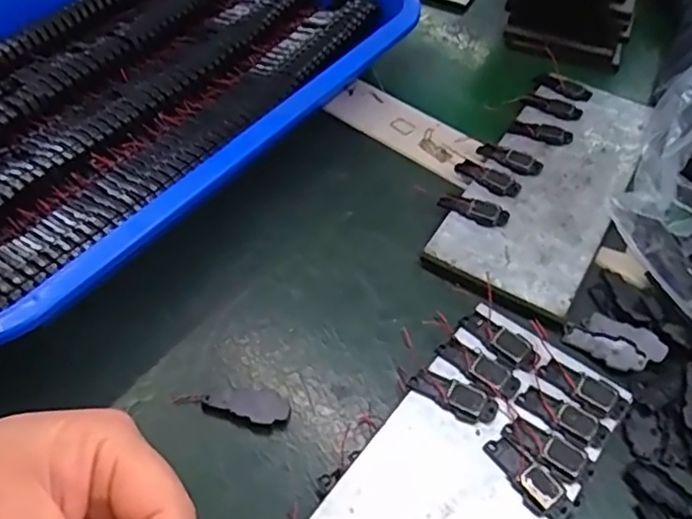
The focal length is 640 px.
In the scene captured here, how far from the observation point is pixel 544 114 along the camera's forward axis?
16.35 inches

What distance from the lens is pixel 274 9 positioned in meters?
0.443

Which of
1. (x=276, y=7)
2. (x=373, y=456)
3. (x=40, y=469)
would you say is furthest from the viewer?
(x=276, y=7)

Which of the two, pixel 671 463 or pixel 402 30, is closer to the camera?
pixel 671 463

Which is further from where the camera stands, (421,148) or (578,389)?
(421,148)

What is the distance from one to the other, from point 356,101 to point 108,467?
0.982 feet

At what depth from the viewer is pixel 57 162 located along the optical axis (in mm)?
354

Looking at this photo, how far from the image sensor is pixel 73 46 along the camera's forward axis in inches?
16.63

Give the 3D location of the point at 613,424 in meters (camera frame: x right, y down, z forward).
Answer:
(0.116, 0.071, 0.276)

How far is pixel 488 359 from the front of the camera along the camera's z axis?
29.2 centimetres

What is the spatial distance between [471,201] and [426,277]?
0.056m

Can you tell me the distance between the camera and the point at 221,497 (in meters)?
0.270

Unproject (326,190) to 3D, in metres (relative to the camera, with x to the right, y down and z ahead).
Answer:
(-0.012, -0.041, 0.379)

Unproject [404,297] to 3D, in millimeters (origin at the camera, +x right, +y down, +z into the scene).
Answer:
(30, 20, 334)

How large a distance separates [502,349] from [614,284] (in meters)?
0.086

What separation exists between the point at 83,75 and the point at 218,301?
18.6 centimetres

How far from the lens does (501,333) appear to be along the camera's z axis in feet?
0.984

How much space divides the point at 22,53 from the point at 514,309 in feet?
1.142

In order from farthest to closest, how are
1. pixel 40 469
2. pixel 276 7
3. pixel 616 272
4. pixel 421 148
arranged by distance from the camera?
pixel 276 7 > pixel 421 148 > pixel 616 272 > pixel 40 469

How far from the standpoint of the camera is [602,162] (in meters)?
0.392

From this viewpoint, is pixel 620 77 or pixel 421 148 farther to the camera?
pixel 620 77

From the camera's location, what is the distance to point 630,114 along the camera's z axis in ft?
1.391

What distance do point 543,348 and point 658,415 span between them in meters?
0.061
